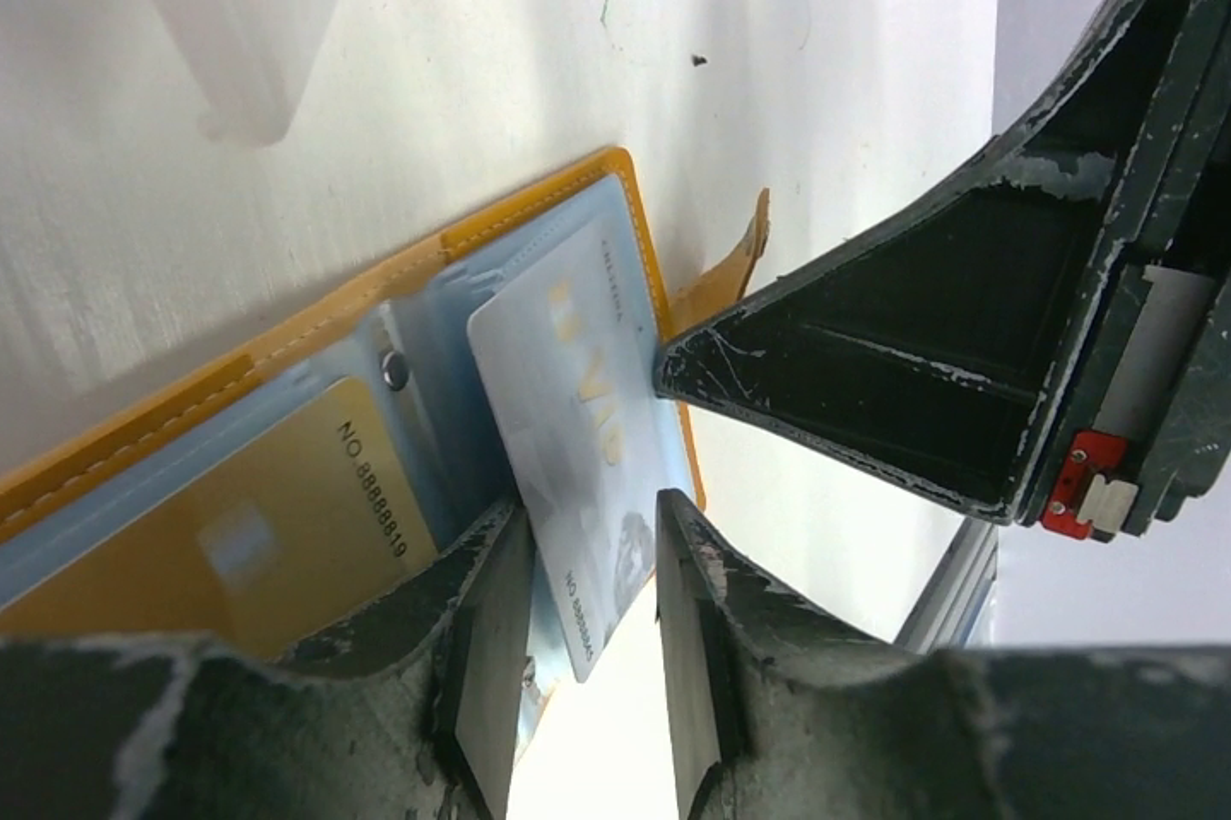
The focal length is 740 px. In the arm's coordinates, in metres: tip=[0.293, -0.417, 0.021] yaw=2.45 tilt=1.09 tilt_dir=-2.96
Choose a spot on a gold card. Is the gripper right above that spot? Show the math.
Gold card: at (288, 537)
Spot straight below the gripper: (575, 500)
Error right in the image ≈ -0.059 m
Error up in the image ≈ 0.006 m (measured parallel to the ground, though from here the point appears below the landing spot)
Image right, in the arm's axes = (cos(yaw), sin(yaw)) = (cos(2.45), sin(2.45)) = (-0.770, 0.638)
Image up, in the arm's axes = (-sin(yaw), cos(yaw)) = (-0.638, -0.770)
Move = error right * image right + error up * image up = -0.059 * (-0.770, 0.638) + 0.006 * (-0.638, -0.770) = (0.042, -0.042) m
New position = tip + move = (0.293, -0.417) + (0.042, -0.042) = (0.335, -0.459) m
Distance to move = sqrt(0.042^2 + (-0.042)^2) = 0.059 m
Lined up (within 0.02 m)? 0.059 >= 0.02, so no
